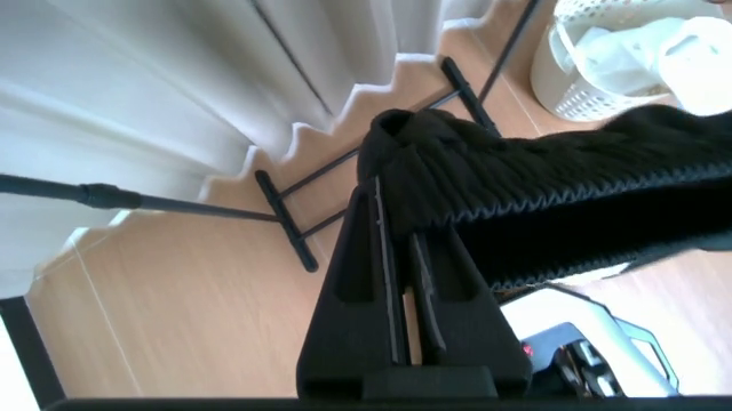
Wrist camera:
Operator: Along the camera's viewing axis, how much farther is the point at (37, 288) than the point at (31, 206) in m?
Robot: 0.49
Operator: What's the depth to the point at (498, 119) in m?
Robot: 1.27
Operator: the depth at the point at (310, 263) in m?
Robot: 1.30
Operator: Where along the depth axis is the point at (604, 292), counting from the camera in m?
Robot: 1.17
Operator: Where along the depth axis is the point at (265, 388), counting from the camera in m?
Robot: 1.27
Operator: Where along the depth axis is the point at (303, 308), counting from the camera in m?
Robot: 1.30
